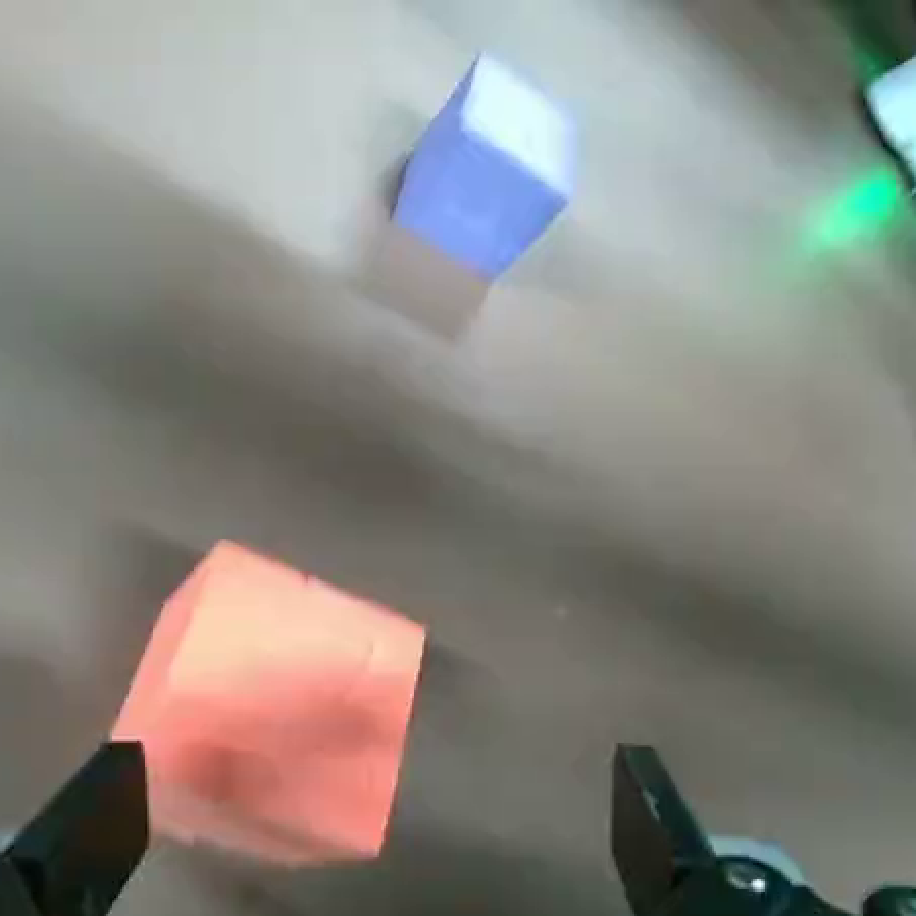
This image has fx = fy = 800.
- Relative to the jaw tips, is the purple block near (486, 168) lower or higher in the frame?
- Higher.
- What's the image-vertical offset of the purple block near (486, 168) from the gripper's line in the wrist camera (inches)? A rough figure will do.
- 7 inches up.
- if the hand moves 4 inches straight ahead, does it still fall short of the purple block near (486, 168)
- Yes.
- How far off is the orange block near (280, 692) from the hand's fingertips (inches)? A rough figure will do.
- 2 inches.
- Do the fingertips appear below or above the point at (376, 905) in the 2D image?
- Above.
